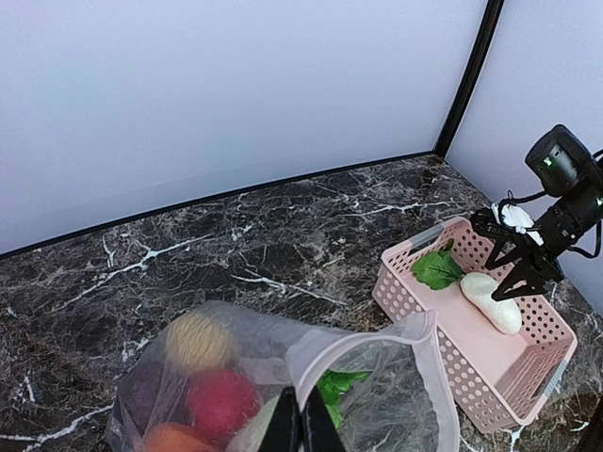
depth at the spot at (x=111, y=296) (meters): 0.403
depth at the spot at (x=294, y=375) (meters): 0.088
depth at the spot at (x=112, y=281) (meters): 0.420
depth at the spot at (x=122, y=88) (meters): 0.389
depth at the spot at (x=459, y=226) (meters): 0.500
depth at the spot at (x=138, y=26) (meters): 0.341
